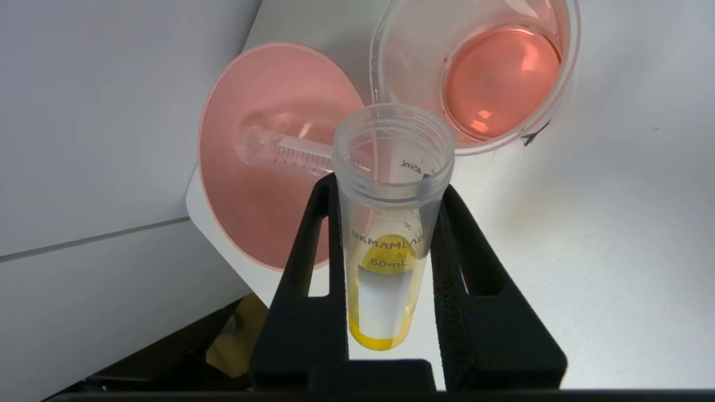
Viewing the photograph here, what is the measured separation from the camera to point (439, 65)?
23.7cm

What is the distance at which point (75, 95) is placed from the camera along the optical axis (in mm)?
249

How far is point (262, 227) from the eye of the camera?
0.929 feet

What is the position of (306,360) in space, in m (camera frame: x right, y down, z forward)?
(-0.009, 0.030, 0.066)

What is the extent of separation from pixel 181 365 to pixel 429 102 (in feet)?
2.877

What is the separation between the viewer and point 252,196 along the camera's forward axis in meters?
0.294

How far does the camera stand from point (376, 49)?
162 millimetres

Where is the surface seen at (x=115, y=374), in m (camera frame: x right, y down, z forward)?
(-0.497, 0.369, 0.745)

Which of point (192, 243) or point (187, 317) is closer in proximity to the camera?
point (192, 243)

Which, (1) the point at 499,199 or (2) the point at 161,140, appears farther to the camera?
(2) the point at 161,140

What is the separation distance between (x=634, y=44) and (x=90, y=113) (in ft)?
1.173

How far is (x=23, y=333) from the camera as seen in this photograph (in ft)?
1.210

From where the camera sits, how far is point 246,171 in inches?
11.65

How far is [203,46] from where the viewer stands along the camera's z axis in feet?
0.989

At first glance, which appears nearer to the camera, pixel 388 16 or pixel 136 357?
pixel 388 16

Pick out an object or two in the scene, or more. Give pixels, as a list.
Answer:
- empty clear tube (285, 156)

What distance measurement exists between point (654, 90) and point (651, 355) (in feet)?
0.510

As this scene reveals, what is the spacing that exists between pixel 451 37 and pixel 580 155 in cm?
11.1
